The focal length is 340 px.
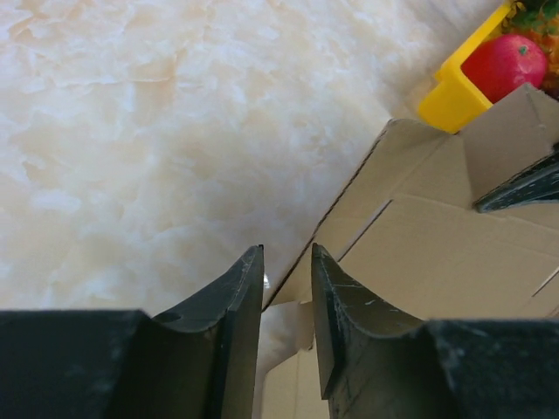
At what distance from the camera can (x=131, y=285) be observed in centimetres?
20.2

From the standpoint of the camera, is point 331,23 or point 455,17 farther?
point 455,17

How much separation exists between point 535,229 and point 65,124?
300 millimetres

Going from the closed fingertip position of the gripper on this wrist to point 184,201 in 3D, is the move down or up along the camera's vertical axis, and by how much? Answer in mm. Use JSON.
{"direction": "up", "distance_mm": 25}

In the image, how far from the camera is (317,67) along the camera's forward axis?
0.322m

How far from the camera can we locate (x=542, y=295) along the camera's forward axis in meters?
0.234

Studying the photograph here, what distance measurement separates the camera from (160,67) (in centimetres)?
26.0

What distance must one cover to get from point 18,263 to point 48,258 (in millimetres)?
14

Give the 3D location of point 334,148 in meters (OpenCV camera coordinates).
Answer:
(0.043, -0.053, 0.295)

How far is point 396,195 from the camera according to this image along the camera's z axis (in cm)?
16.4

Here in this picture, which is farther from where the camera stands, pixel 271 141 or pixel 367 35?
pixel 367 35

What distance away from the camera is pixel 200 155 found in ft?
0.810

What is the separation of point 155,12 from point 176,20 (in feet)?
0.055

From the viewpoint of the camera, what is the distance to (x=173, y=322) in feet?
0.224

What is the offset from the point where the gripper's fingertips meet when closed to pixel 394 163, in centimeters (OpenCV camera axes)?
(4.7, -3.9, -0.2)

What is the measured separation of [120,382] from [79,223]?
0.667 feet

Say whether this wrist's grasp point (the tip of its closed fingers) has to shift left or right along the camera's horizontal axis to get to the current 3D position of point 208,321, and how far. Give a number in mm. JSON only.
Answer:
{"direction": "left", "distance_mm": 16}

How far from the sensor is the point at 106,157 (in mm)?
222

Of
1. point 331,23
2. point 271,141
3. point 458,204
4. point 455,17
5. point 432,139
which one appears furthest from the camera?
point 455,17

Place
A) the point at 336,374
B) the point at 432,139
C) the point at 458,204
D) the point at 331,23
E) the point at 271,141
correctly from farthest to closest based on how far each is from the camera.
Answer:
the point at 331,23 > the point at 271,141 > the point at 458,204 > the point at 432,139 > the point at 336,374

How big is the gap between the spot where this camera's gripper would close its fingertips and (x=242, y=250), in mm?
91

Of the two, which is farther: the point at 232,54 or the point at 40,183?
the point at 232,54

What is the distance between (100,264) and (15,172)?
7.5cm

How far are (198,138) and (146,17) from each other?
115mm

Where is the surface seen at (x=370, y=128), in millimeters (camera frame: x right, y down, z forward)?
(81, -76, 319)

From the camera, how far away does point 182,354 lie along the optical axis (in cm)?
4.7

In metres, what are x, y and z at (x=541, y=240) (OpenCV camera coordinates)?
(0.158, 0.019, 0.207)
